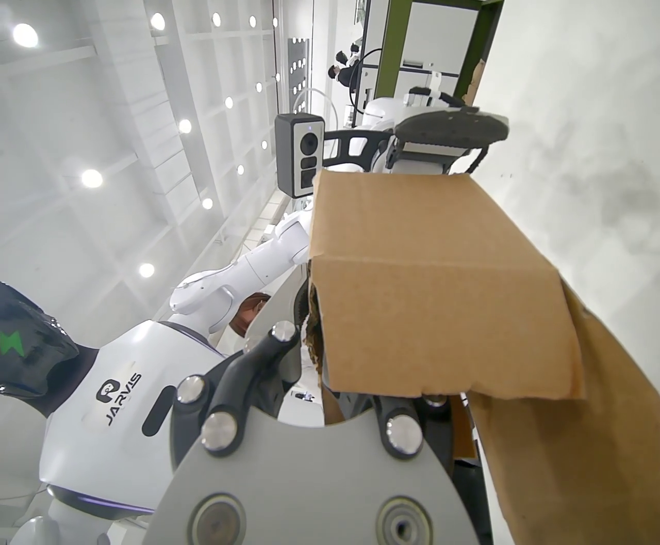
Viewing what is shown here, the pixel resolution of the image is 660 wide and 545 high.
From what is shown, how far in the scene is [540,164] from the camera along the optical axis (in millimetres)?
249

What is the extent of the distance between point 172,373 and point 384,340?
1.399ft

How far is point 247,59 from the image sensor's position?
5.009 metres

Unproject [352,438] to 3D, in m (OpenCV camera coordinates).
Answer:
(0.007, 0.042, 0.057)

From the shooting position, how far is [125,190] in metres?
3.690

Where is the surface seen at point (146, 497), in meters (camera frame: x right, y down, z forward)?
(-0.239, 0.317, 0.296)

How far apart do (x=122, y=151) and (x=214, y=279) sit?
4548mm

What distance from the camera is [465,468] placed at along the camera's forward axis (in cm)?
57.8

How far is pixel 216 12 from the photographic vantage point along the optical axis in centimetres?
399.7

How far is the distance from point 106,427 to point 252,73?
22.011 ft

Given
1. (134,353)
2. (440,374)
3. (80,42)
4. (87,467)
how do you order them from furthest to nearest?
(80,42), (134,353), (87,467), (440,374)

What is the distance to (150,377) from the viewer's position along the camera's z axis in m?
0.354

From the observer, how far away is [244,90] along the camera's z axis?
5092 millimetres

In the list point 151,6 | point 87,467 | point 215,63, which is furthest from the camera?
point 215,63

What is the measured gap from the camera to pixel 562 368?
0.208 feet

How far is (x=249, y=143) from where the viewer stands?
18.543 feet

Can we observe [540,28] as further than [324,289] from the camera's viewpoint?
Yes

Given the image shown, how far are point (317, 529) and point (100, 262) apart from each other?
4.800 m

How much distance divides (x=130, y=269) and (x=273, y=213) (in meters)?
3.360

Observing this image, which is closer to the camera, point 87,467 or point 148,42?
point 87,467

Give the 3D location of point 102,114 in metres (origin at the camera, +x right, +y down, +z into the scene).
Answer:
(-3.177, -2.102, 3.256)

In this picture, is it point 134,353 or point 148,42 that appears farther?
point 148,42
